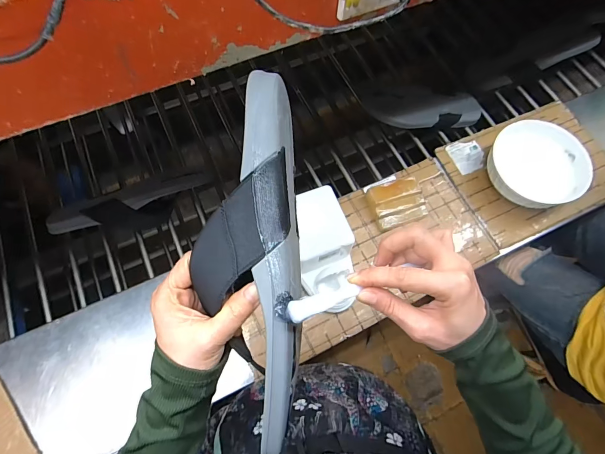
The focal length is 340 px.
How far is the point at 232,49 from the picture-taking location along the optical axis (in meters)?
0.297

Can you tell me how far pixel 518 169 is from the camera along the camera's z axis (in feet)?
2.082

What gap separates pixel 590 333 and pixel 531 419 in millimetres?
544

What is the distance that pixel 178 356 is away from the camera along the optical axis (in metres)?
0.247

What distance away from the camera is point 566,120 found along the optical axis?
74.8 centimetres

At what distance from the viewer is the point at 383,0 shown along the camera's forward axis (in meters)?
0.307

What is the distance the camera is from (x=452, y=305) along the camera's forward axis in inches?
9.58

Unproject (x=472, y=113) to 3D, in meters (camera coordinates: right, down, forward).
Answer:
(0.401, -0.268, 0.790)

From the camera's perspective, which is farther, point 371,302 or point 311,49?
point 311,49

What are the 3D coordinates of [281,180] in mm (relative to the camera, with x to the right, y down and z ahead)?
(-16, -35, 257)

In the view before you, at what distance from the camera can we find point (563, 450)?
27.2 centimetres

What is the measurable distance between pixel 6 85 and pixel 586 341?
935mm

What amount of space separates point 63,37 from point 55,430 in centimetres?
58.5

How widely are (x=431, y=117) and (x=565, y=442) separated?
63.1 centimetres

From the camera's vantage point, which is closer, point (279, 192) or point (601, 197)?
point (279, 192)

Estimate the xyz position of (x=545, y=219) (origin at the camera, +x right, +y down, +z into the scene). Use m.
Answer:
(0.485, -0.014, 0.669)

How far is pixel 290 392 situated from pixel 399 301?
11.3cm

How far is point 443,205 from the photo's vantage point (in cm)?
66.7

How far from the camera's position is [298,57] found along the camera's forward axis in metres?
1.083

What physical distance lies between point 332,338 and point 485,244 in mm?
342

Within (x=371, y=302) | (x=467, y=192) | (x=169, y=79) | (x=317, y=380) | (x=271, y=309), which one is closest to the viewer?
(x=271, y=309)

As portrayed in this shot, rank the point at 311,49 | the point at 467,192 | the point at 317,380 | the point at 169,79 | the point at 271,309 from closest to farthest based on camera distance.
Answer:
the point at 271,309 < the point at 169,79 < the point at 317,380 < the point at 467,192 < the point at 311,49

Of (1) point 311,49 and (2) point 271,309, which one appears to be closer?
(2) point 271,309
